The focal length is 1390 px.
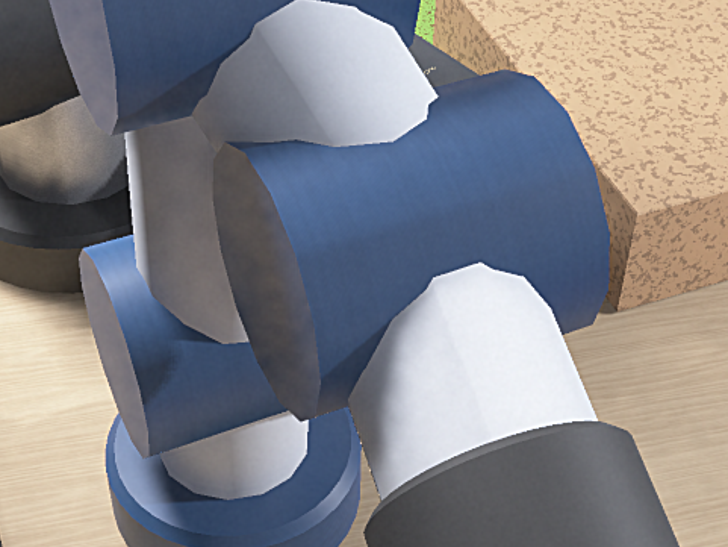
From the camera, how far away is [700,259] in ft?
2.09

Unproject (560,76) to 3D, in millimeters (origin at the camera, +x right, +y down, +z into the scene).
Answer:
(95, -95, 671)

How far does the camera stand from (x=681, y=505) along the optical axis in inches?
22.11

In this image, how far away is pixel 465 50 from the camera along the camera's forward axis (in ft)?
2.39

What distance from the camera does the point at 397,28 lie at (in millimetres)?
367

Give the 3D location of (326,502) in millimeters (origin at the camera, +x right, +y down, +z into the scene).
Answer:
(-14, 85, 517)

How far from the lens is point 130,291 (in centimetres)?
45.0

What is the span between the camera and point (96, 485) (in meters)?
0.56

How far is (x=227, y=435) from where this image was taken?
19.33 inches

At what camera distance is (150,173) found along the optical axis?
0.41 meters

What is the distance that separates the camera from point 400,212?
337 millimetres

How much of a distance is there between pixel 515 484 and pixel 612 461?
0.03m

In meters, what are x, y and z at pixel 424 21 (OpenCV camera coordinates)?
(0.035, -0.146, 0.810)
